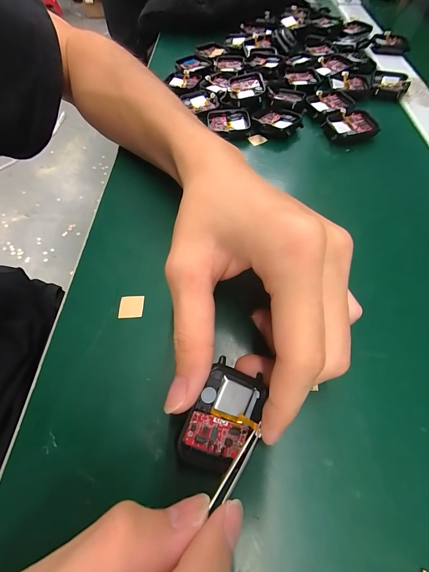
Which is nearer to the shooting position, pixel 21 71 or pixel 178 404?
pixel 178 404

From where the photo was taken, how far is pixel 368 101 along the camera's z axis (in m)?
0.278

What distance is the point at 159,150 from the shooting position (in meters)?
0.180

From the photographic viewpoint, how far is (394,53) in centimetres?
32.7

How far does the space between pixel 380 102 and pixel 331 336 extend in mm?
312

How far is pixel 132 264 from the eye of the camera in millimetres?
181

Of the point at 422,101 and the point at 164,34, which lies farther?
the point at 164,34

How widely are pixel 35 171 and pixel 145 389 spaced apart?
1.736 meters

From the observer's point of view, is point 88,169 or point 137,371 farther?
point 88,169

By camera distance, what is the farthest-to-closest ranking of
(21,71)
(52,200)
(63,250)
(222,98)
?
1. (52,200)
2. (63,250)
3. (222,98)
4. (21,71)

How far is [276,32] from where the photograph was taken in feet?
1.029

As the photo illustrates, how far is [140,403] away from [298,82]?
36.2 centimetres

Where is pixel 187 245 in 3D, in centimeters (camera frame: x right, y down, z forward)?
(-1.3, -2.0, 12.1)

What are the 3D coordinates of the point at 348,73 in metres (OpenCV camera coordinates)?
(0.154, -0.244, 0.285)

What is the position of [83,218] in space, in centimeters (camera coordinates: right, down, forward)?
(-65.5, -33.5, 123.7)

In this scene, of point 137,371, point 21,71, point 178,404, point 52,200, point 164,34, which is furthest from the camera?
point 52,200

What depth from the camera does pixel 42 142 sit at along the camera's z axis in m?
0.249

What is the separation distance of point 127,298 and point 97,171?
1.510 m

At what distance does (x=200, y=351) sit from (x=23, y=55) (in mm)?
279

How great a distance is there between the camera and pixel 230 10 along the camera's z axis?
352 millimetres

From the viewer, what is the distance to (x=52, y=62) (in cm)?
22.0

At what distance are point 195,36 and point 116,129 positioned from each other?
0.974 ft

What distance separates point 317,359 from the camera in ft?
0.312
